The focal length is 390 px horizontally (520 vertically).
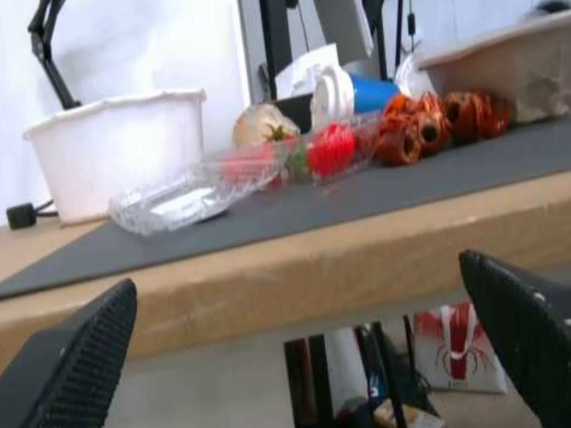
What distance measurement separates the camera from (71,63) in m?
0.776

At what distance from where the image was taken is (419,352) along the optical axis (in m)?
1.406

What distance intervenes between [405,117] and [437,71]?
4.95 inches

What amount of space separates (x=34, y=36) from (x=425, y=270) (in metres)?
0.788

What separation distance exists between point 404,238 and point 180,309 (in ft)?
0.306

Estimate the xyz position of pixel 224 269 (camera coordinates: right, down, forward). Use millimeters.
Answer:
(-25, 18, 162)

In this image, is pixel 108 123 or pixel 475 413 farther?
pixel 475 413

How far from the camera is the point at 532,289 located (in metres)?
0.093

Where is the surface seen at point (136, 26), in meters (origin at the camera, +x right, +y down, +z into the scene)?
(-0.295, -0.279, 0.774)

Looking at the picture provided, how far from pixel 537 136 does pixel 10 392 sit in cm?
35.0

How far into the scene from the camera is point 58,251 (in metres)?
0.287

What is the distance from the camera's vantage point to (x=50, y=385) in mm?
73

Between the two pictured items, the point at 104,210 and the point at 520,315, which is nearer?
the point at 520,315

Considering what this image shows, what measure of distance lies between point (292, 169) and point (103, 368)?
209 mm

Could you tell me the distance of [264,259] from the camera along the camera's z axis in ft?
0.534

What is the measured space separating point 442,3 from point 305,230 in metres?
2.721

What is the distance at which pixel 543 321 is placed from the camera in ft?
0.284

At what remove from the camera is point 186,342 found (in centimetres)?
15.9

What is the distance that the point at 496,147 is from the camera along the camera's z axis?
0.303m

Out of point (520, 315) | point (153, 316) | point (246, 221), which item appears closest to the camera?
point (520, 315)

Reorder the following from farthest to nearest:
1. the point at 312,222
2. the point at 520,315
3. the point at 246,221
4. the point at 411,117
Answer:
the point at 411,117
the point at 246,221
the point at 312,222
the point at 520,315

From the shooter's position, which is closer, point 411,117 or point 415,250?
point 415,250

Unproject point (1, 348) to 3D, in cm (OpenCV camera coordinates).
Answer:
(-12.0, 4.3, 15.6)
